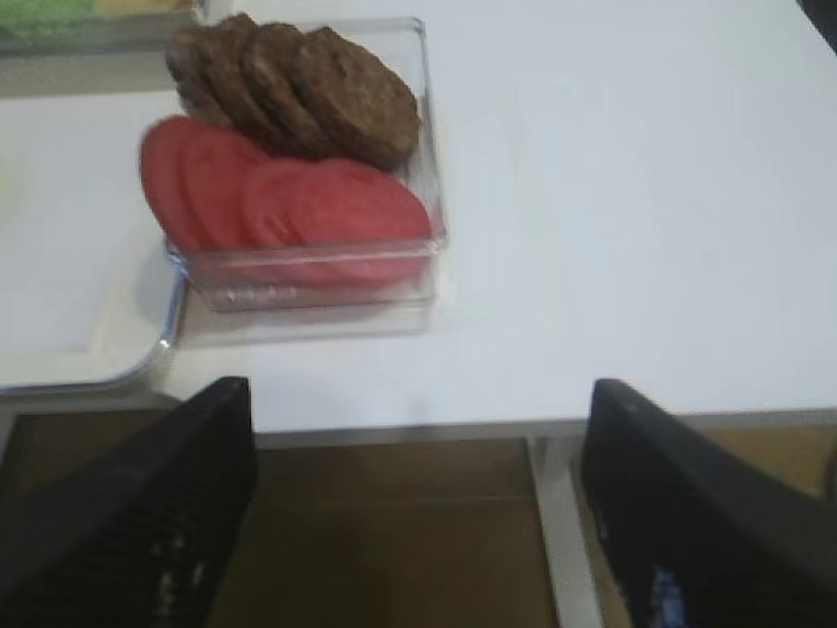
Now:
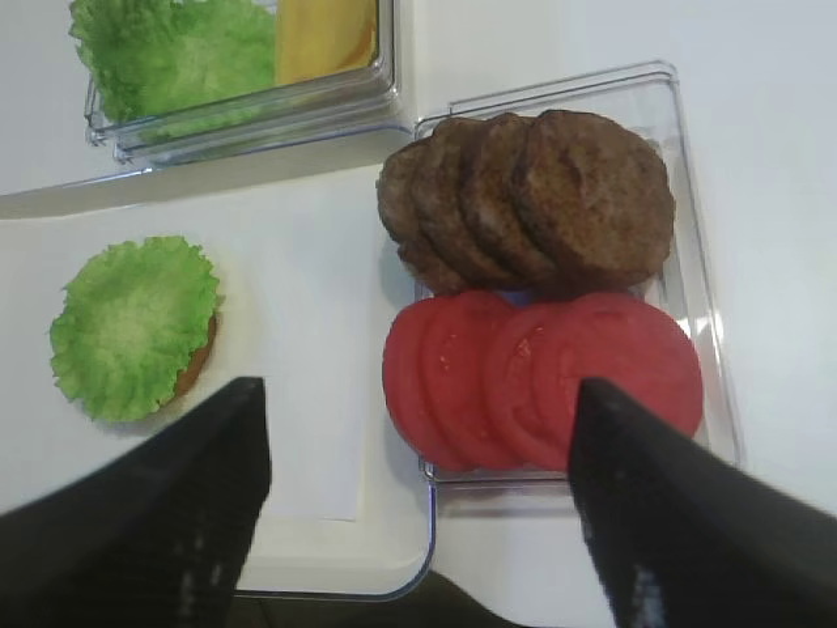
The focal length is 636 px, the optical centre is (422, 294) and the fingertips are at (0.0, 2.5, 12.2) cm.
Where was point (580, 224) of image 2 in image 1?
[340, 94]
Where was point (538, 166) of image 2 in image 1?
[310, 48]
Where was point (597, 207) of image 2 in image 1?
[356, 94]
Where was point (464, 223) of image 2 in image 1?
[242, 72]
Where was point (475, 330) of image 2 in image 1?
[237, 157]
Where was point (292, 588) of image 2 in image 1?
out of view
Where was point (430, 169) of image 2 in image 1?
[218, 32]
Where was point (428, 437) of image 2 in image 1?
[177, 211]
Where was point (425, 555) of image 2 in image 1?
[156, 341]
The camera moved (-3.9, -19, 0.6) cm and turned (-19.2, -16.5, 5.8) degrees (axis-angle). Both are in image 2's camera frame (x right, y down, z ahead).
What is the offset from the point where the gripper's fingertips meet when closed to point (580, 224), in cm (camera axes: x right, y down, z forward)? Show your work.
Match in image 1: (340, 94)
Lens distortion: small
Corrected for the turn = (340, 94) rotated by (19.2, 16.5, -5.8) degrees = (492, -178)
Disparity in y = -178 - 224 = -402 px
Pixels from centre = -178 - 294 = -472 px
Depth = (focal length * move down - pixels from centre * move ahead) / disparity = (636 * (-19) - (-472) * 0.6) / (-402) = (-12084 - (-283.2)) / (-402) = -11800.8 / (-402) = 29.4 cm
Right of the camera = (x - centre x) * depth / focal length = (580 - 422) * 29.4 / 636 = 7.3 cm
Down from the camera = (y - centre y) * depth / focal length = (224 - 294) * 29.4 / 636 = -3.2 cm
From the fingertips = (right, down, depth) - fingertips = (7.3, -3.2, 29.4) - (0.0, 2.5, 12.2) = (7.3, -5.7, 17.2) cm
Would closing now pinch that exact spot? no
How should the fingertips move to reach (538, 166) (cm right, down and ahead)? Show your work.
Match in image 1: (310, 48)
Lens distortion: small
Corrected for the turn = (310, 48) rotated by (19.2, 16.5, -5.8) degrees = (450, -233)
Disparity in y = -233 - 166 = -399 px
Pixels from centre = -233 - 294 = -527 px
Depth = (focal length * move down - pixels from centre * move ahead) / disparity = (636 * (-19) - (-527) * 0.6) / (-399) = (-12084 - (-316.2)) / (-399) = -11767.8 / (-399) = 29.5 cm
Right of the camera = (x - centre x) * depth / focal length = (538 - 422) * 29.5 / 636 = 5.4 cm
Down from the camera = (y - centre y) * depth / focal length = (166 - 294) * 29.5 / 636 = -5.9 cm
From the fingertips = (right, down, depth) - fingertips = (5.4, -5.9, 29.5) - (0.0, 2.5, 12.2) = (5.4, -8.4, 17.3) cm
Would closing now pinch that exact spot? no
